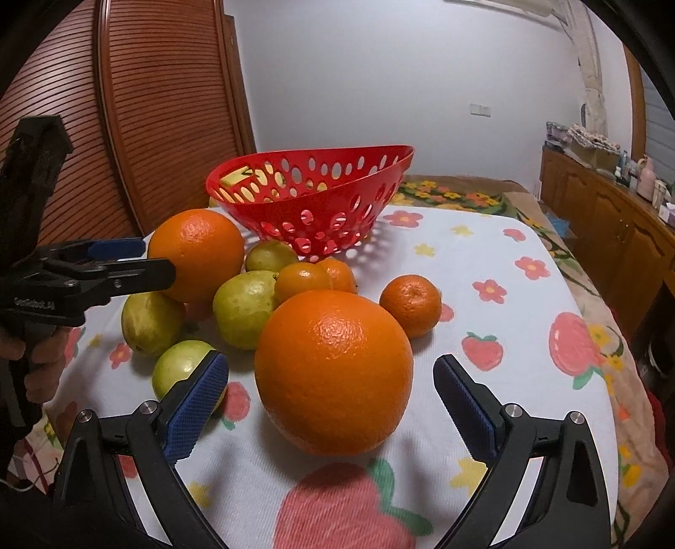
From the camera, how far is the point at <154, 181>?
75.5 centimeters
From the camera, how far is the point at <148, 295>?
17.8 centimeters
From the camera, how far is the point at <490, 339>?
17.3 centimeters
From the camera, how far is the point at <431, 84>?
144.8 centimeters
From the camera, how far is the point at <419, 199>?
112.1 centimeters
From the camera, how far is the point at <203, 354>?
14.7 centimeters
